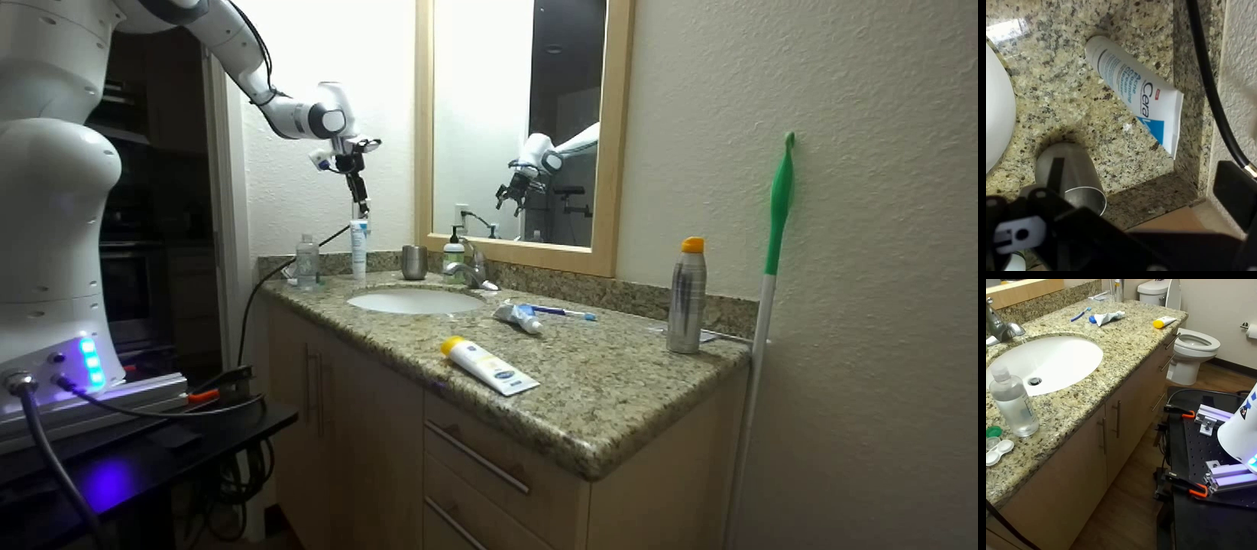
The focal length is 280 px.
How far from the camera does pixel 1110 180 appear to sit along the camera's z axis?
502mm

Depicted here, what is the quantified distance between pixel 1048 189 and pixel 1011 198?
1.193 ft

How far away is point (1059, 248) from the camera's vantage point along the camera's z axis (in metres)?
0.095

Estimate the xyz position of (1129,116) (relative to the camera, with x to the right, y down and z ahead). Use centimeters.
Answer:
(1.1, -3.0, 43.4)

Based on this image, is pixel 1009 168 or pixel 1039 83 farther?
pixel 1009 168

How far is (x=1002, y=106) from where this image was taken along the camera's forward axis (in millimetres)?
347

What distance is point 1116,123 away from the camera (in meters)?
0.432

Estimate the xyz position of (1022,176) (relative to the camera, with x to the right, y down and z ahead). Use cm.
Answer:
(-15.6, 6.5, 42.1)

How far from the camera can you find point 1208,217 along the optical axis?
492 mm

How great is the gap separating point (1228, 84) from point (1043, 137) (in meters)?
0.255

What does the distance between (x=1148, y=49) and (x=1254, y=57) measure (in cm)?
13.4

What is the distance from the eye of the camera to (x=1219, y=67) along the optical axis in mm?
353

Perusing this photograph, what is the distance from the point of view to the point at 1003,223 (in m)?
0.098

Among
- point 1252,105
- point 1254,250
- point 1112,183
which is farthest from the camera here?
point 1112,183

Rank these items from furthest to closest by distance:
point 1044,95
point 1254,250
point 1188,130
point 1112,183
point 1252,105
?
point 1112,183 → point 1188,130 → point 1044,95 → point 1252,105 → point 1254,250

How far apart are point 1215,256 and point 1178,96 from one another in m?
0.126

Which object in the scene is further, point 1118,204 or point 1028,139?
point 1118,204

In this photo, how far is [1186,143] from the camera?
0.468 metres

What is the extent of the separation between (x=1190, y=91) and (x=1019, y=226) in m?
0.333

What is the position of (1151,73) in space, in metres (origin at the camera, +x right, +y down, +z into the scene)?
(0.024, -0.050, 0.230)

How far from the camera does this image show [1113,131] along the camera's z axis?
1.438 feet

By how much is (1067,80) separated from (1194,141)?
0.710 feet
